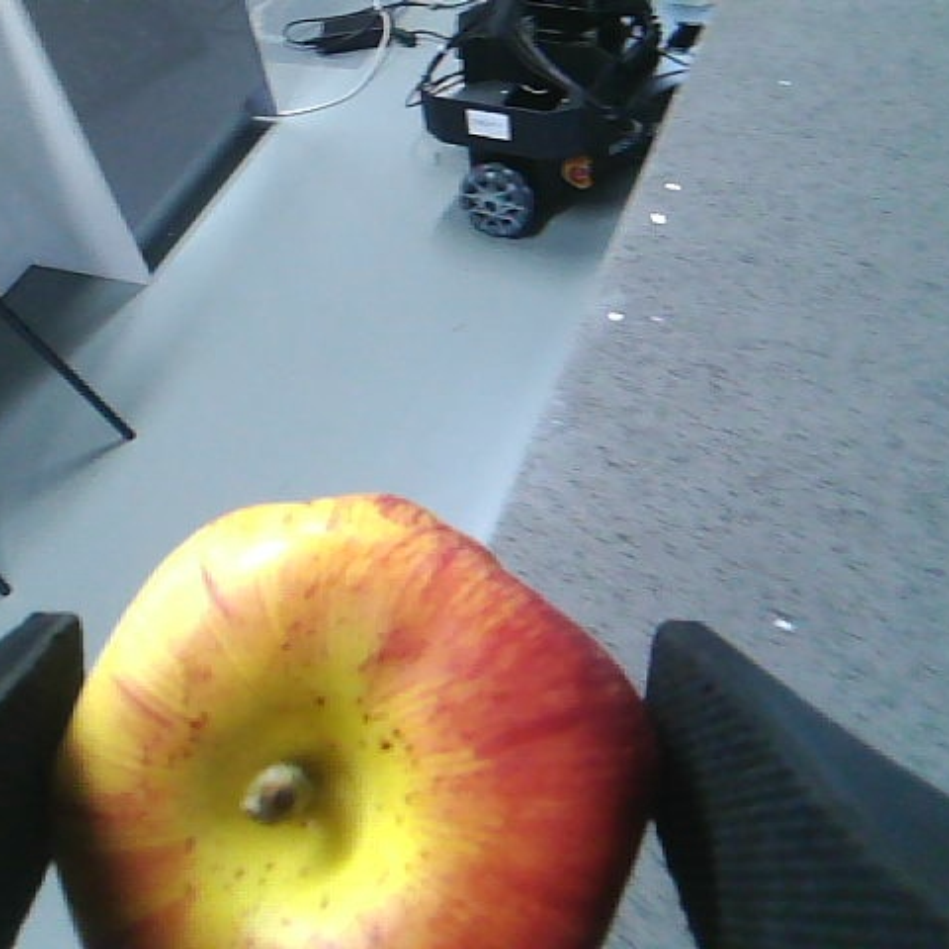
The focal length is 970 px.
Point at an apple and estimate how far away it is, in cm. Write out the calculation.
Pixel: (345, 740)
Endpoints: (72, 721), (647, 721)
Size in the image = 647 - 72 = 575 px
True size ≈ 6.2 cm
Distance from the camera = focal length * true size / size in the image = 970 * 6.2 / 575 = 10.5 cm
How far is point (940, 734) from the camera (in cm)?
36.1
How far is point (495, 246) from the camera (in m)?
1.93
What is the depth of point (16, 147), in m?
1.89
